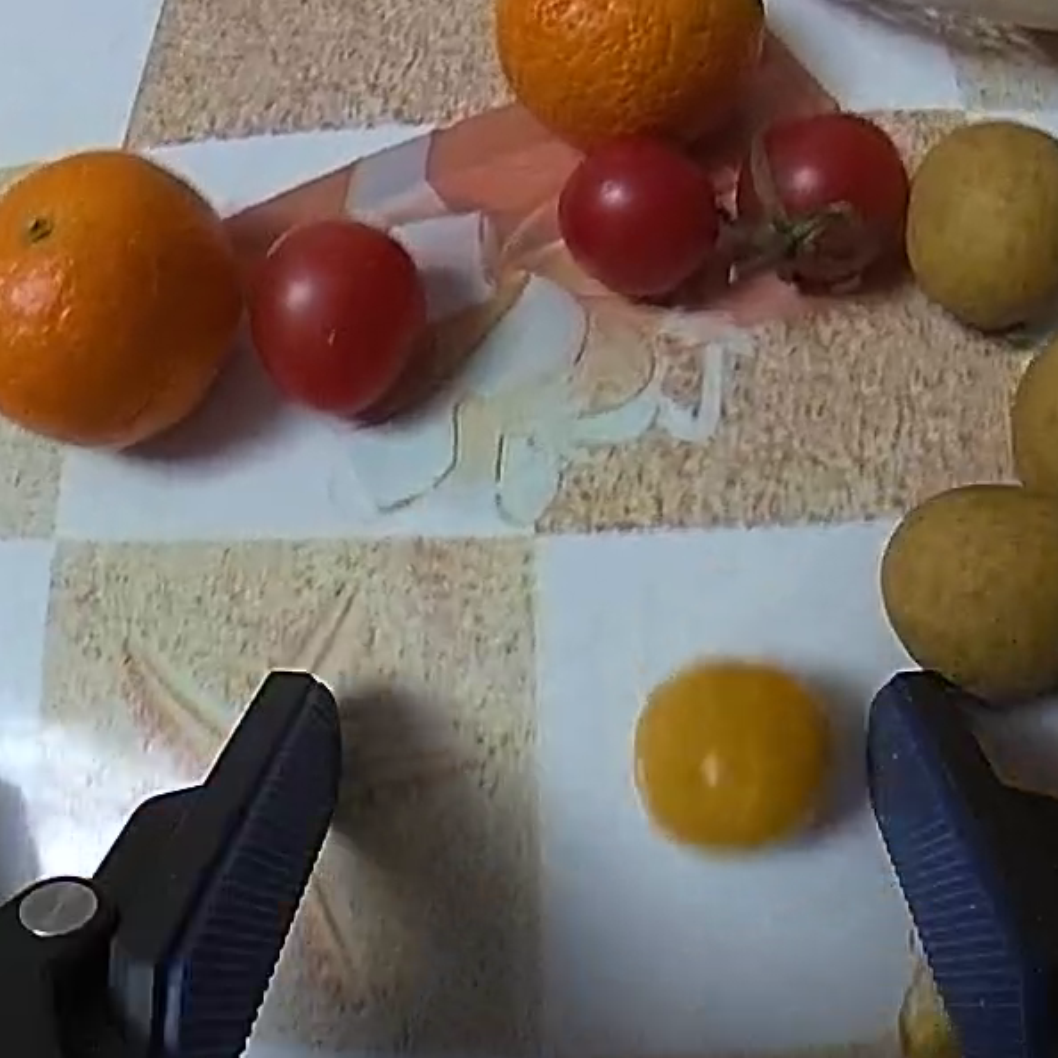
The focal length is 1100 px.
Q: Supposing the image were spun a quarter turn twice, would the yellow cherry tomato at (734,738) lie to the right or left of the orange fruit at (91,289)?
A: left
Q: Which horizontal direction in the image must a gripper holding the orange fruit at (91,289) go to deliver it to the yellow cherry tomato at (734,738), left or right?
A: right
Q: To crop the orange fruit at (91,289) out of the photo while keeping the yellow cherry tomato at (734,738), which edge should you trim from: top or bottom?
A: top
